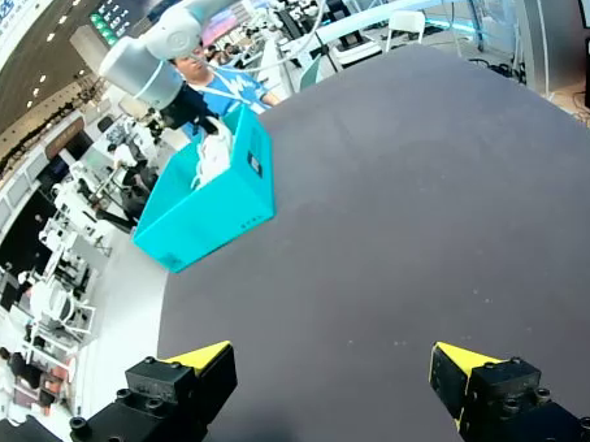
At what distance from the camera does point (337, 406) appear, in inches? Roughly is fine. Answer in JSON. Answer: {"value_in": 10}
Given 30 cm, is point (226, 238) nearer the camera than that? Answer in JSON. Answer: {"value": false}
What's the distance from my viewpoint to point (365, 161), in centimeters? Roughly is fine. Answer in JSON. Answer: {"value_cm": 50}
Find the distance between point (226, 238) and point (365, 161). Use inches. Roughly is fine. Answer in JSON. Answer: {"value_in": 13}
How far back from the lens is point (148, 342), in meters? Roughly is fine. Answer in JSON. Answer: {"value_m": 2.00}
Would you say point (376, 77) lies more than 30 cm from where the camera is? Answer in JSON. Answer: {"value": true}
